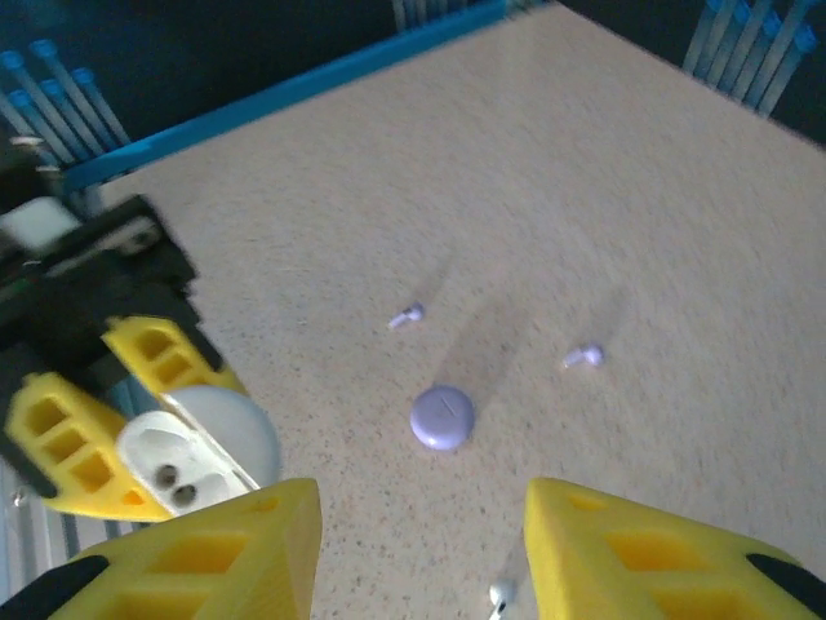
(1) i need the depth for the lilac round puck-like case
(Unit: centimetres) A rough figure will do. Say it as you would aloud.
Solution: thirty-eight centimetres
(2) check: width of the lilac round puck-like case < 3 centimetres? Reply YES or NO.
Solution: NO
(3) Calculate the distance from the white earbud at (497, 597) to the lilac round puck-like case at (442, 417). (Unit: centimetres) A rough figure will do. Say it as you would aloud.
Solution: twelve centimetres
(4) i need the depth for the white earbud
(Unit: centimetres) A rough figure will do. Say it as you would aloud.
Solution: thirty-three centimetres
